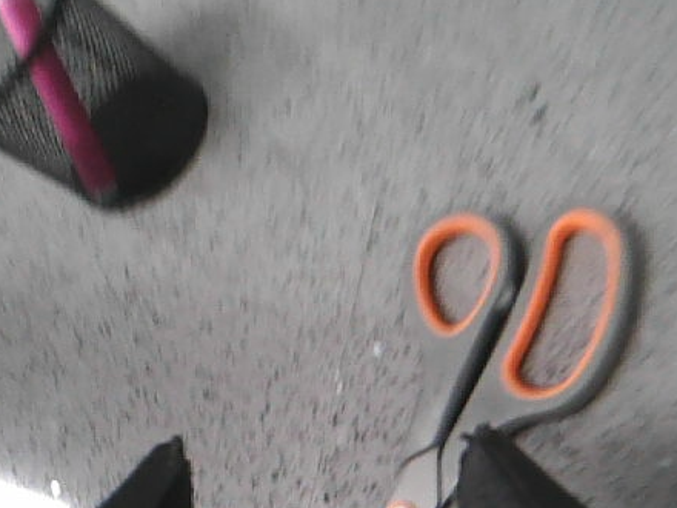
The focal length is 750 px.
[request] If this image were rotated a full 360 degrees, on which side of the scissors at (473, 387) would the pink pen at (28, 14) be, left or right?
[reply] left
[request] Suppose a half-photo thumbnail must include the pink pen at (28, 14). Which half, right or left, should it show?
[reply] left
